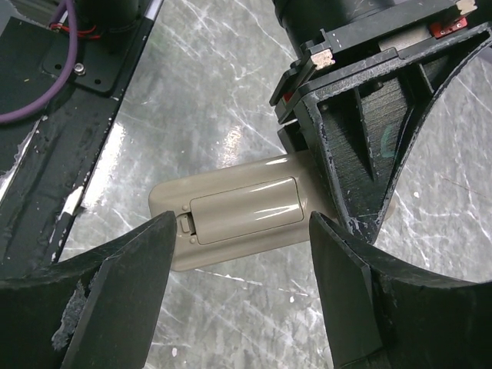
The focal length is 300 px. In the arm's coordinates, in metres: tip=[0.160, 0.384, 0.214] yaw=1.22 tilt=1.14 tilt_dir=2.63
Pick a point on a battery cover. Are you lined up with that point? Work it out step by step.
Battery cover: pixel (246, 210)
Spot straight below the gripper: (237, 221)
Gap right in the image: about 0.005 m
Gap up in the image: about 0.005 m
Image right, in the arm's axes = (cos(yaw), sin(yaw)) = (cos(1.22), sin(1.22)) = (0.344, 0.939)
Image up, in the arm's axes = (-sin(yaw), cos(yaw)) = (-0.939, 0.344)
Move = gap right * image right + gap up * image up = 0.005 * (0.344, 0.939) + 0.005 * (-0.939, 0.344) = (-0.003, 0.006) m
New position = tip + move = (0.160, 0.384) + (-0.003, 0.006) = (0.157, 0.390) m
Distance to move = sqrt((-0.003)^2 + 0.006^2) = 0.007 m
Lined up (within 0.02 m)? 0.007 < 0.02, so yes
